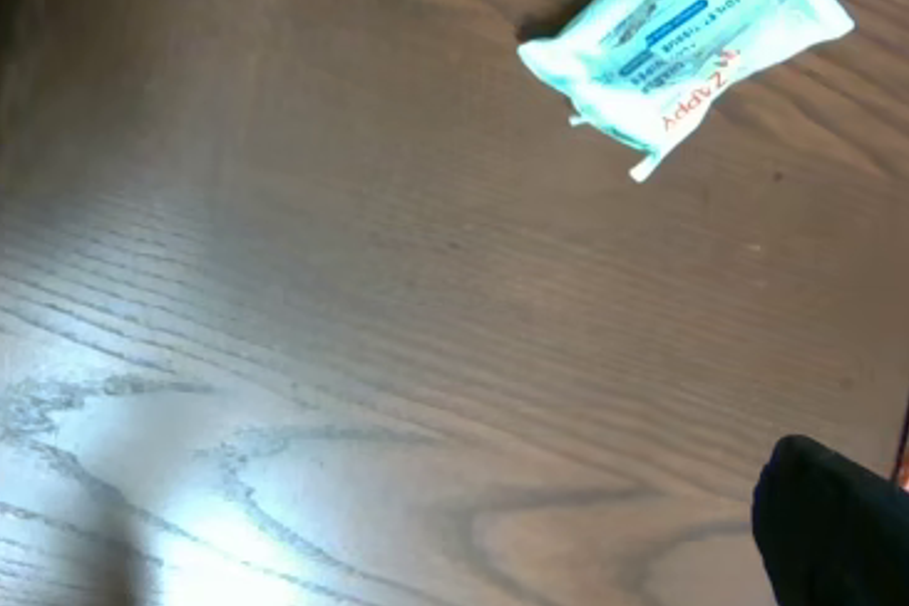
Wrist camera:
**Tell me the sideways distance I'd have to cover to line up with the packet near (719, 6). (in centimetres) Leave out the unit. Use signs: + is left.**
-14.8

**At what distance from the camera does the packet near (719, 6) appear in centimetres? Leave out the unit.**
33.8

